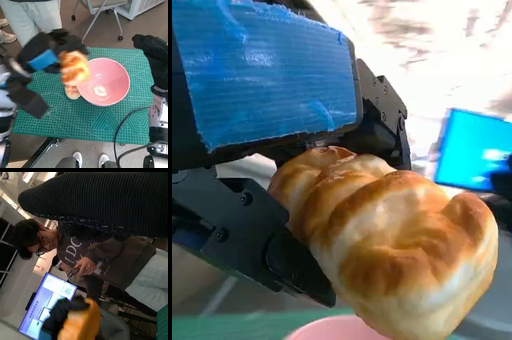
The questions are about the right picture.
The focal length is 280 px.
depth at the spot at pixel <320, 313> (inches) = 18.5
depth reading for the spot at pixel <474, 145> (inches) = 50.0
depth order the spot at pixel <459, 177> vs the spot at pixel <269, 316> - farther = spot at pixel <459, 177>
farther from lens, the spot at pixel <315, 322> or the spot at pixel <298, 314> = spot at pixel <298, 314>
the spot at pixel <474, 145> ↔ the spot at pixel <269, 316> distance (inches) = 45.7
